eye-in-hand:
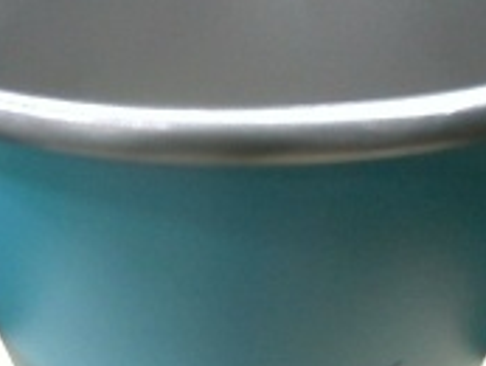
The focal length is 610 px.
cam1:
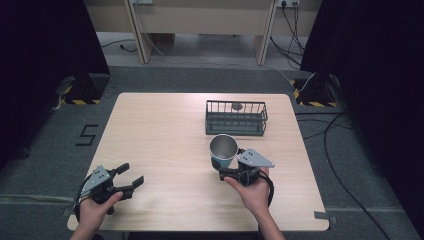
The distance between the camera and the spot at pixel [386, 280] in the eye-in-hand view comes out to 48 mm.
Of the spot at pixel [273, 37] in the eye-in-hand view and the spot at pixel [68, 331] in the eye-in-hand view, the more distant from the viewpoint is the spot at pixel [273, 37] in the eye-in-hand view.
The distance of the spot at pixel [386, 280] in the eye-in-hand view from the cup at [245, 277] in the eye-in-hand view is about 11 mm.
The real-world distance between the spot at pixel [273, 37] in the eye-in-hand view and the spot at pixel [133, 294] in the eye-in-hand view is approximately 65 mm.
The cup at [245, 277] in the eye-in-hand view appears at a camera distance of 45 mm.
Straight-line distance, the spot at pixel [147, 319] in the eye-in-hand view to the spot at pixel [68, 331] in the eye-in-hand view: 10 mm.
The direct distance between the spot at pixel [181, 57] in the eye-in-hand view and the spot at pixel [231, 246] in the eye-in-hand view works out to 68 mm.
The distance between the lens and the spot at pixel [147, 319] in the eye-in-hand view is 49 mm.
